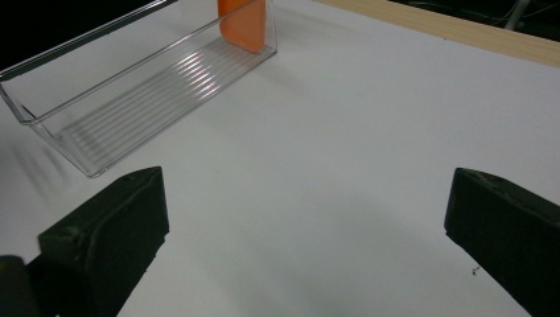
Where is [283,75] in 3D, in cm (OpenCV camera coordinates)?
(0.4, -9.3, 32.4)

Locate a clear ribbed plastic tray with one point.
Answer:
(132,85)

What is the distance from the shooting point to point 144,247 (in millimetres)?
71

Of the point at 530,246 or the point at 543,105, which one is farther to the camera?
the point at 543,105

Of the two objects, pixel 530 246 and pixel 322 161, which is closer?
pixel 530 246

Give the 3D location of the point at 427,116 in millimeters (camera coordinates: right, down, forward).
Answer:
(136, -38, 264)

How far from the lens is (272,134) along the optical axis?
27.0 centimetres

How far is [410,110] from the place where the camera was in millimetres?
271

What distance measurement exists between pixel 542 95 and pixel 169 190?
0.347 metres

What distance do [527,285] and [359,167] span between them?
6.83 inches

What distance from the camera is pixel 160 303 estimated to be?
18.7cm

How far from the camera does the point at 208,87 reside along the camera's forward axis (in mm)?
323

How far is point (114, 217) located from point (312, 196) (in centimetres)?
17.6

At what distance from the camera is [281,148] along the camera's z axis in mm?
258

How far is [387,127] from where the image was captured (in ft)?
0.855

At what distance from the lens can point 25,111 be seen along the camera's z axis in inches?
9.25

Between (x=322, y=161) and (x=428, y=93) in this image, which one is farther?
(x=428, y=93)

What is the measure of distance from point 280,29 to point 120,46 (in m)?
0.225
